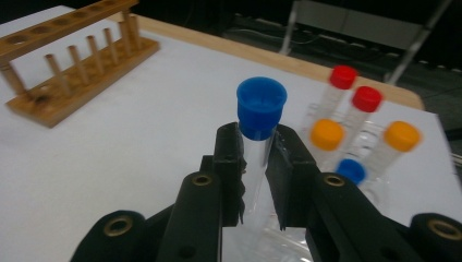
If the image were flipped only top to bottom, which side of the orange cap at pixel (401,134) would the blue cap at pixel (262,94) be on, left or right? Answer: left
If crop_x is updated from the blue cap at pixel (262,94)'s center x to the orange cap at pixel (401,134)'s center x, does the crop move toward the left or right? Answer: right
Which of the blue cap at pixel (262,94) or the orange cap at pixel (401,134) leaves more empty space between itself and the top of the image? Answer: the orange cap
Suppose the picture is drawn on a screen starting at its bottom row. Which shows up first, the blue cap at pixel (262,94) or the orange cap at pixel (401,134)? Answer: the orange cap
